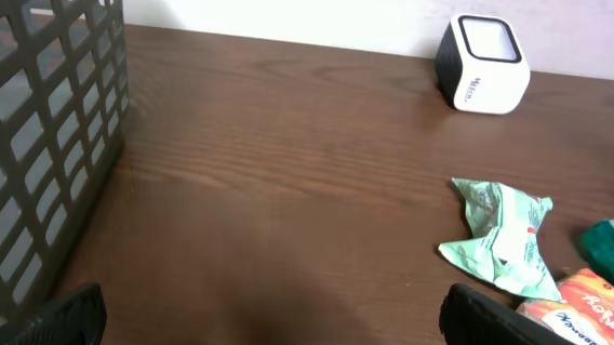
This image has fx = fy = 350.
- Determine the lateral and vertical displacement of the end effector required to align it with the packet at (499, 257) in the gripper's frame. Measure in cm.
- 17.4 centimeters to the right, then 9.7 centimeters down
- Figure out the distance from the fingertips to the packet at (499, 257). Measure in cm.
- 24.3 centimeters
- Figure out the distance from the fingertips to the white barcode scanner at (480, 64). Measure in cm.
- 44.6 centimeters
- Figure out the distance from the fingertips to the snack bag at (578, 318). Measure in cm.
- 24.4 centimeters
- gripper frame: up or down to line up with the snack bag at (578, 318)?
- down
